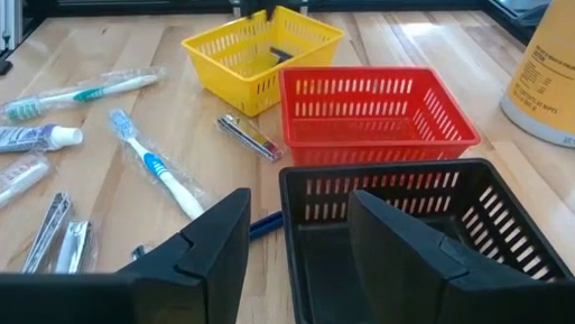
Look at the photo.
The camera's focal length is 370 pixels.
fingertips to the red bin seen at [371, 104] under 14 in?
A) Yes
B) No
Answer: A)
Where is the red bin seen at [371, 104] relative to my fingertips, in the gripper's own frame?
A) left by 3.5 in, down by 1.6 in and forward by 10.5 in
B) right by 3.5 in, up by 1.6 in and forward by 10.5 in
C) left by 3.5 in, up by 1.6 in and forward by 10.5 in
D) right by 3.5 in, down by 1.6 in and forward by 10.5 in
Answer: D)
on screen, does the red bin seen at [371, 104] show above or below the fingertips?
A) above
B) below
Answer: A)
